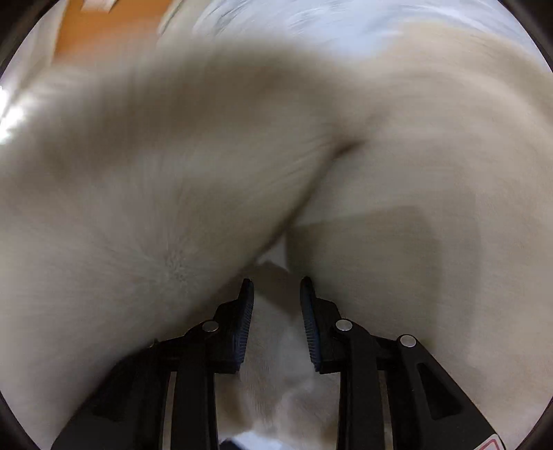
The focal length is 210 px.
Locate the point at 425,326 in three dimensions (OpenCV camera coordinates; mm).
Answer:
(69, 43, 75)

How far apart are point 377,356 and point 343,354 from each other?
14 millimetres

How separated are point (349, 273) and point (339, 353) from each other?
0.050 meters

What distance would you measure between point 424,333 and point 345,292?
0.049m

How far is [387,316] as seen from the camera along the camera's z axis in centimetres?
9.0

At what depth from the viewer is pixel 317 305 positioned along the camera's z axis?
9.1cm

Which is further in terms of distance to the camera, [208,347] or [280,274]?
[280,274]

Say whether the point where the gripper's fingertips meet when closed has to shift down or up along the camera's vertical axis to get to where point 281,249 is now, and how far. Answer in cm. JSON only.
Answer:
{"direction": "up", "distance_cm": 2.6}

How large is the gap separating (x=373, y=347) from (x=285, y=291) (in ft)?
0.236

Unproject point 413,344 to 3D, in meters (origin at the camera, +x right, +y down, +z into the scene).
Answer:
(0.051, 0.042, 0.061)

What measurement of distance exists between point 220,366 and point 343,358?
0.043m

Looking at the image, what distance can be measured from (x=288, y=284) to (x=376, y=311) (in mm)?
57

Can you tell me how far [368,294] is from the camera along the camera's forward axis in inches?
3.92

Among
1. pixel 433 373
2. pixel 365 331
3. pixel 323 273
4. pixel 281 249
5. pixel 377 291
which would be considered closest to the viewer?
pixel 433 373

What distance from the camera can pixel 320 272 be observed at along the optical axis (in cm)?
12.1

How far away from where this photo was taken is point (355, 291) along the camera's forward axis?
0.105 metres

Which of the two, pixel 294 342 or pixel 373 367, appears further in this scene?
pixel 294 342

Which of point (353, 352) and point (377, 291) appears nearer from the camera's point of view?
point (353, 352)

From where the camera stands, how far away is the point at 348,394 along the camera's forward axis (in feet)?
0.150

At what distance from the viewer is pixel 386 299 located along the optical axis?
93 millimetres

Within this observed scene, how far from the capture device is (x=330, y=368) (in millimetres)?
65

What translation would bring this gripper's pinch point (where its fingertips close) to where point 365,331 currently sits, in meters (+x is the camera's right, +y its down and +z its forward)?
(0.032, 0.001, -0.058)

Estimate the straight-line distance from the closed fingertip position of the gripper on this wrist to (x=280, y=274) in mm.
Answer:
12

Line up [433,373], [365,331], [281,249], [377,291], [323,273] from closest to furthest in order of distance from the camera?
[433,373], [365,331], [377,291], [323,273], [281,249]

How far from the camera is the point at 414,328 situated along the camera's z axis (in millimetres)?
79

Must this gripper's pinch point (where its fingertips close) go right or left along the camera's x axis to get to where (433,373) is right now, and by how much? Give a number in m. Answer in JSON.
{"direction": "right", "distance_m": 0.052}

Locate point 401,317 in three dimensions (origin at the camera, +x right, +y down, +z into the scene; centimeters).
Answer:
(6.0, 4.0, 8.5)
